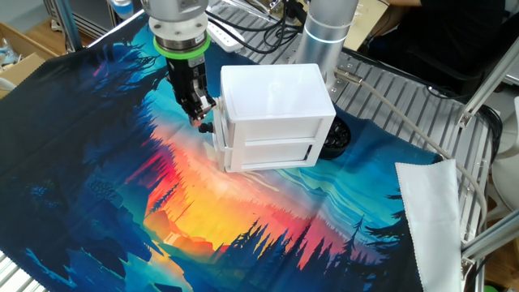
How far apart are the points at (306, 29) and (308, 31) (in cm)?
1.0
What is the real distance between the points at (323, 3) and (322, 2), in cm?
0.5
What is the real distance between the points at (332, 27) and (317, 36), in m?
0.051
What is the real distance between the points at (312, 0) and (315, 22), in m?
0.057
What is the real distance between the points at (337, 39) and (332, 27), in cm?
4.7
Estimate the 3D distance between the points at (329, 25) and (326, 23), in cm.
1.0
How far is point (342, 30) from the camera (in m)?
0.995
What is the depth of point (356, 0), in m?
0.933
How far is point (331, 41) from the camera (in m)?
1.016
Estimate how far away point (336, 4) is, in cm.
92.9
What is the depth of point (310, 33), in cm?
102.5
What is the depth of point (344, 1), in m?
0.921
